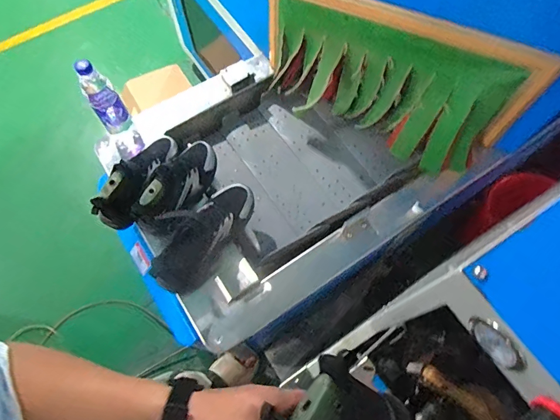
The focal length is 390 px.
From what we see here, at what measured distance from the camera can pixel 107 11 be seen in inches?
80.52

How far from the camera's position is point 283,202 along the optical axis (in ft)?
3.173

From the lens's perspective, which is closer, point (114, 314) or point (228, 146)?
point (228, 146)

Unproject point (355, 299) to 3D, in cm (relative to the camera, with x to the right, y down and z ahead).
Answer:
(25.2, 29.8, 129.9)

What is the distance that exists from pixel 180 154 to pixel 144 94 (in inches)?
40.72

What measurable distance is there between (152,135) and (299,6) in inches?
18.12

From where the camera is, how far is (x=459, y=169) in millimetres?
927

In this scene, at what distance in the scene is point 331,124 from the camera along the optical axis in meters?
1.022

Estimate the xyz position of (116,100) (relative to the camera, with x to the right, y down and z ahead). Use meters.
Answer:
(-0.356, -0.239, 0.852)

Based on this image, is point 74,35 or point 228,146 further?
point 74,35

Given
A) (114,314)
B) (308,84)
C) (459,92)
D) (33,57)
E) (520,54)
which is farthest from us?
(33,57)

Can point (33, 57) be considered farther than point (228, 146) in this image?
Yes

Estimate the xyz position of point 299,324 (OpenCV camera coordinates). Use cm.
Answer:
(6.6, 38.8, 132.1)

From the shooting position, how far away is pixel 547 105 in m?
0.809

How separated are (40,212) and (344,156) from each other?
1.522 metres

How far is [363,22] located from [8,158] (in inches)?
67.41

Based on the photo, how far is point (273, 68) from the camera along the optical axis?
3.389 ft

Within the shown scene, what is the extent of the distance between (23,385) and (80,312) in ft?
4.200

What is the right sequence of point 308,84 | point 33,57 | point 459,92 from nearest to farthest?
point 459,92, point 308,84, point 33,57

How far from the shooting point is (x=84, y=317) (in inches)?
58.91

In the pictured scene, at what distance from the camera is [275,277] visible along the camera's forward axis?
0.838 metres

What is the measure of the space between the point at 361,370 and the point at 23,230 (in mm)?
1790

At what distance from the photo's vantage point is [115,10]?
204.5cm
